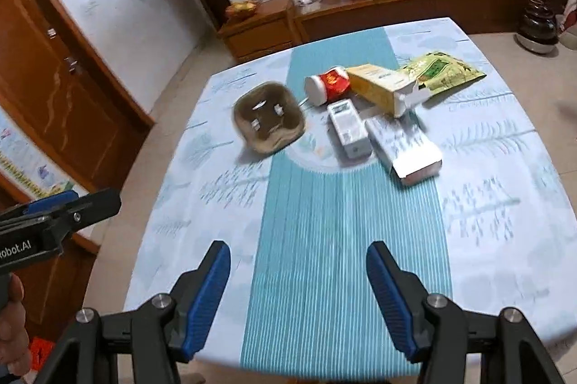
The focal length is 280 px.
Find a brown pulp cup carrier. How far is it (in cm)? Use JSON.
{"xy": [268, 122], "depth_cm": 45.7}
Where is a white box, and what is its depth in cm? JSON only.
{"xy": [347, 129], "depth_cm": 36.4}
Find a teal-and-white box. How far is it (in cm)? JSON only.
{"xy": [406, 149], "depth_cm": 32.6}
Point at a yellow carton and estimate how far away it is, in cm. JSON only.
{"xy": [381, 86], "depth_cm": 35.4}
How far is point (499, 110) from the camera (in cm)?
32.8
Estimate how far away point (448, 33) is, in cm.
47.9
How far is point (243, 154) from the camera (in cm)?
46.1
